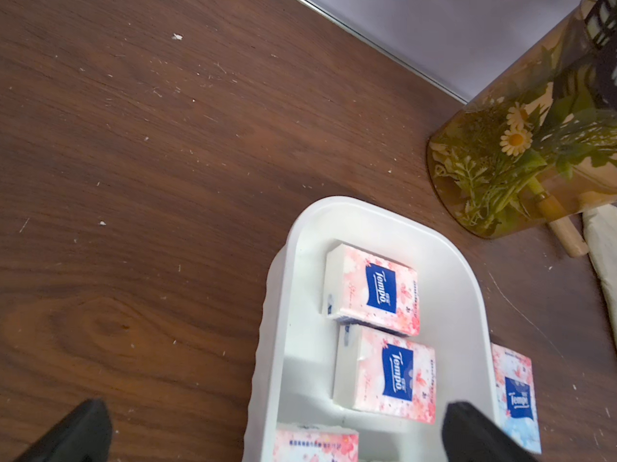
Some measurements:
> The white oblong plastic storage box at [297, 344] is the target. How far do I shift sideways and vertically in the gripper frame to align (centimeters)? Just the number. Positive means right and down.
(1.1, 9.5)
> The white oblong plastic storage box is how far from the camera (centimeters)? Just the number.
24.0
